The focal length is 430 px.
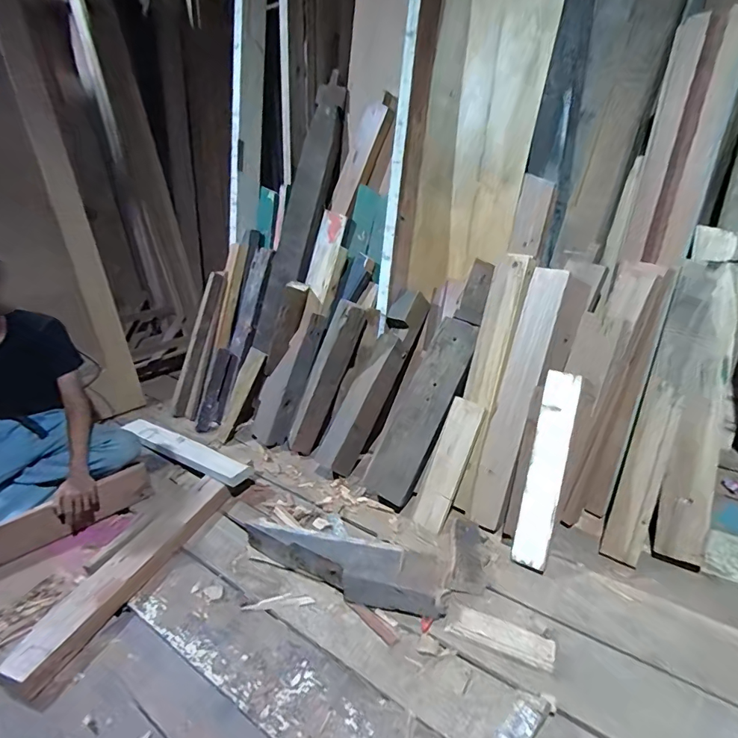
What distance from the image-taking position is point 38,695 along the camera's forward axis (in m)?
0.851

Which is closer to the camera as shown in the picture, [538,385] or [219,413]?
[538,385]

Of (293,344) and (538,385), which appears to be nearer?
(538,385)

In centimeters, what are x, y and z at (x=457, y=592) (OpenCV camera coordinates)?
(21.2, 53.5, 102.7)

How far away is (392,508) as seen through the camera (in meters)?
1.334

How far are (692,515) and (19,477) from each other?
1919mm

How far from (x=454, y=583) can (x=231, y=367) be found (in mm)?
1198

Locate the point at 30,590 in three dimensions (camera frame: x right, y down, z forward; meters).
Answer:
(-0.872, 0.571, 1.108)

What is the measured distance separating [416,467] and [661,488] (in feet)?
2.104

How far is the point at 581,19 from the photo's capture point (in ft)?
4.001

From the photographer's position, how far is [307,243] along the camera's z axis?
1739 millimetres

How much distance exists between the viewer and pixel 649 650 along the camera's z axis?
879 millimetres

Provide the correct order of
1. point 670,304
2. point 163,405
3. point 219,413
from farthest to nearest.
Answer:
point 163,405, point 219,413, point 670,304

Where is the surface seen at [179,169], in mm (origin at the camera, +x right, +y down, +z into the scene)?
(-1008, -1064, 2287)

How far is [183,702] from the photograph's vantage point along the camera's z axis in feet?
2.765

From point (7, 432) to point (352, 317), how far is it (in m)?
1.208

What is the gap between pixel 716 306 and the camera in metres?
1.027

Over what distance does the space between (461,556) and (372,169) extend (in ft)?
4.448

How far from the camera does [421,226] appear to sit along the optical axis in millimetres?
1534

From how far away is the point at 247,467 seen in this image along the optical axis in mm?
1414

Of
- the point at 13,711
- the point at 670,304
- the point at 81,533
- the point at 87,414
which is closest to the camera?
the point at 13,711

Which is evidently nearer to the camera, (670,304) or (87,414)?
(670,304)

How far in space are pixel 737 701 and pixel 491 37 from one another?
5.610 ft
